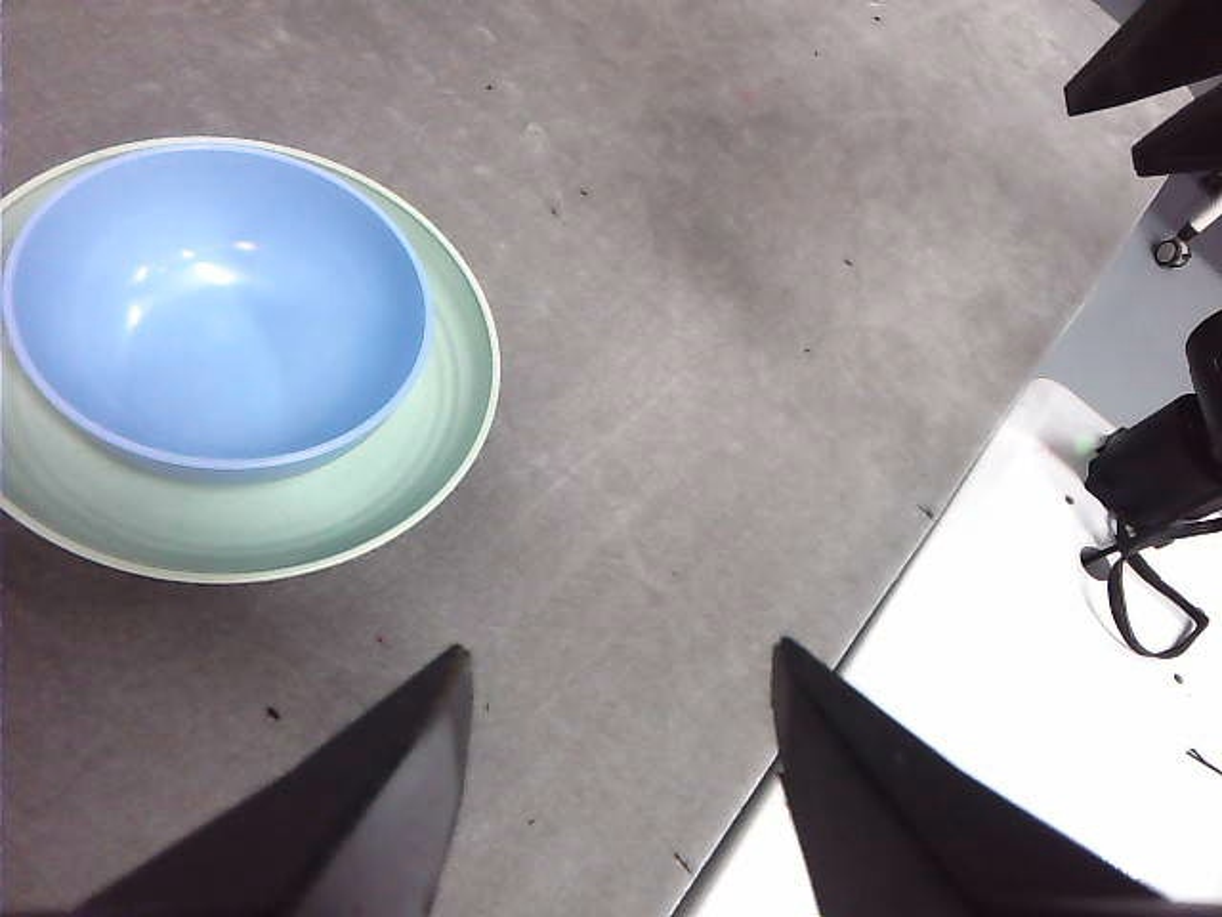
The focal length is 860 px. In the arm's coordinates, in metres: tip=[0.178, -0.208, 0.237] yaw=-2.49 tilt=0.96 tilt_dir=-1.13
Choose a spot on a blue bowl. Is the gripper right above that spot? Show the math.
Blue bowl: pixel (212, 308)
Where the gripper would land: (445, 874)
Offset right in the picture ~ -0.114 m
Offset up in the picture ~ 0.187 m
Picture right, in the arm's axes = (cos(yaw), sin(yaw)) = (cos(-2.49), sin(-2.49)) = (-0.795, -0.606)
Picture up, in the arm's axes = (-sin(yaw), cos(yaw)) = (0.606, -0.795)
Move = offset right * picture right + offset up * picture up = -0.114 * (-0.795, -0.606) + 0.187 * (0.606, -0.795) = (0.204, -0.080) m
Goal = tip + move = (0.178, -0.208) + (0.204, -0.080) = (0.382, -0.288) m
Distance to move = sqrt(0.204**2 + (-0.080)**2) = 0.219 m
Lined up (within 0.02 m)? 0.219 >= 0.02, so no
